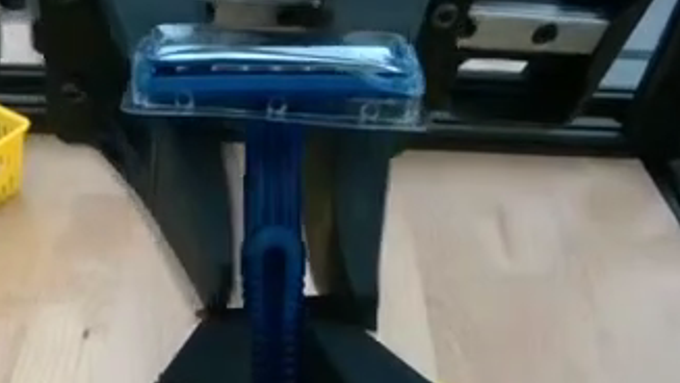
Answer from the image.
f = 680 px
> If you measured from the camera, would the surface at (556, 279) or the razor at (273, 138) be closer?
The razor at (273, 138), I think.
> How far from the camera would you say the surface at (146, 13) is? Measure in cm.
That's 11.8 cm.
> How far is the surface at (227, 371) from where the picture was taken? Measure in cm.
7.7 cm from the camera.
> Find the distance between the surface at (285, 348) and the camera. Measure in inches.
The camera is 3.8 in from the surface at (285, 348).
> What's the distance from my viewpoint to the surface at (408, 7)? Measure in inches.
It's roughly 5.2 in from the lens.
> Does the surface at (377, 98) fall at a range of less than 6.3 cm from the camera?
no
